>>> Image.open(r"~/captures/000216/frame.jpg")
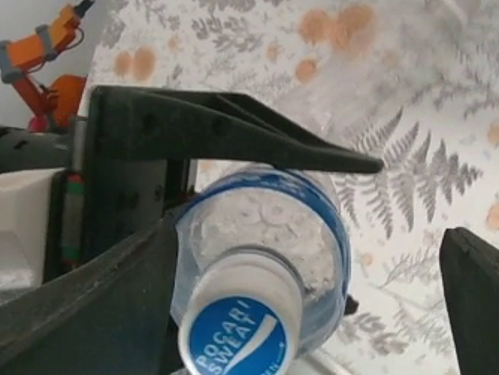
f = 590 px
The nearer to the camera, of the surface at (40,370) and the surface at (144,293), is the surface at (40,370).
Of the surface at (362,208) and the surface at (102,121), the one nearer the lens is the surface at (102,121).
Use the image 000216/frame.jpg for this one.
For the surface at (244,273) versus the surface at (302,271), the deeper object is the surface at (302,271).
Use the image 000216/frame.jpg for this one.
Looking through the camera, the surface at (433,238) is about 42.5 cm away.
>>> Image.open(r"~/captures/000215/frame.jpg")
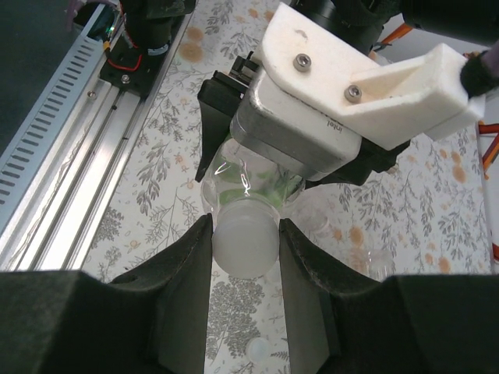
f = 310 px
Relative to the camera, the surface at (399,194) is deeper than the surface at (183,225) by 16.8 cm.
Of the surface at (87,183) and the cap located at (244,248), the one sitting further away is the surface at (87,183).
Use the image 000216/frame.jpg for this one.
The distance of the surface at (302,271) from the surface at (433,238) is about 27.1 cm.
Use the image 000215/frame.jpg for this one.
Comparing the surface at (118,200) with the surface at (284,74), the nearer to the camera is the surface at (284,74).
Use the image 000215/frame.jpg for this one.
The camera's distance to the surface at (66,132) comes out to 39.2 cm.
